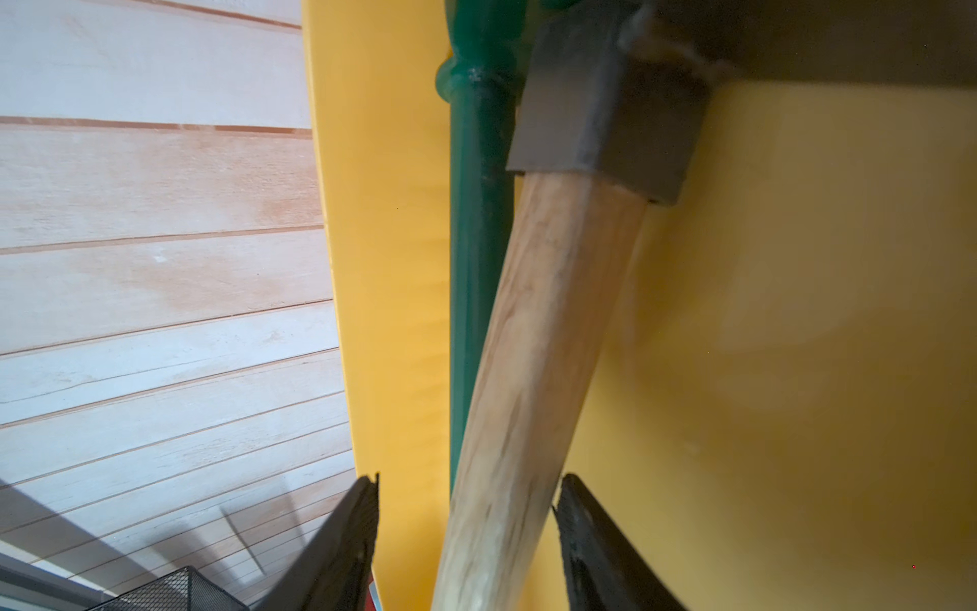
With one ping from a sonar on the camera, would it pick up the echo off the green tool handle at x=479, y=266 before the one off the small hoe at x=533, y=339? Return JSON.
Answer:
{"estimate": "no"}
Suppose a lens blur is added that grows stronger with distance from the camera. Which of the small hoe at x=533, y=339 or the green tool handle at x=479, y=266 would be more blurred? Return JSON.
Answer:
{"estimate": "the green tool handle"}
